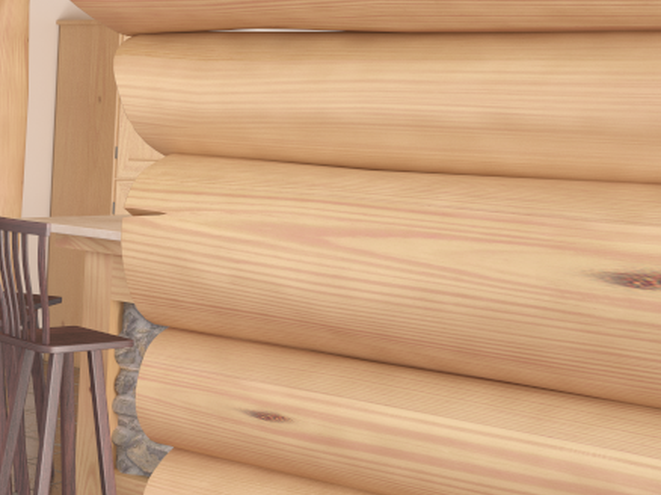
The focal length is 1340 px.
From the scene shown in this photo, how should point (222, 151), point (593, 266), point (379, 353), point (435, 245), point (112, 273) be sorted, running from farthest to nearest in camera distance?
point (112, 273) > point (222, 151) > point (379, 353) > point (435, 245) > point (593, 266)

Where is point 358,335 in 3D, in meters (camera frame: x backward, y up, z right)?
(-3.10, -0.20, 0.06)

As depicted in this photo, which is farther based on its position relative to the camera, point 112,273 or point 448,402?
point 112,273

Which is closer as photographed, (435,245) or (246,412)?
(435,245)

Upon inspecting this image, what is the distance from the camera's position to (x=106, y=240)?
563cm

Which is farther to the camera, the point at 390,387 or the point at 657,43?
the point at 390,387

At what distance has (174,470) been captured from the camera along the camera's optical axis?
3.43 meters

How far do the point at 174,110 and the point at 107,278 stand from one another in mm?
2379

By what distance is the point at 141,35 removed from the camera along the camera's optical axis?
11.8 feet

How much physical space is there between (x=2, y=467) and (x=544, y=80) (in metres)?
3.13

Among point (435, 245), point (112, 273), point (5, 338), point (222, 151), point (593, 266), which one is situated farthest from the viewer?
point (112, 273)

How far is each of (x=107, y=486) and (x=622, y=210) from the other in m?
3.07

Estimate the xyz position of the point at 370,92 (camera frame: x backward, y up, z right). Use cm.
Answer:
(-312, 36, 9)

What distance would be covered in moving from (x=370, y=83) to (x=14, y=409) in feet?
8.75

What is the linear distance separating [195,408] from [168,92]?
0.81 meters

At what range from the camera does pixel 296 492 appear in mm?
3239

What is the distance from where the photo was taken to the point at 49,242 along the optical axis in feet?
30.6

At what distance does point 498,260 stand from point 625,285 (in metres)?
0.27

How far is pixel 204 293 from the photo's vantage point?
3.29 meters

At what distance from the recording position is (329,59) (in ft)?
10.6

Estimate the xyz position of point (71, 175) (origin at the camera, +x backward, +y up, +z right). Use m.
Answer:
(-9.17, 0.49, -1.79)

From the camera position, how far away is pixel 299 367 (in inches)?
127

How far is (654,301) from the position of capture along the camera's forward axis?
267cm
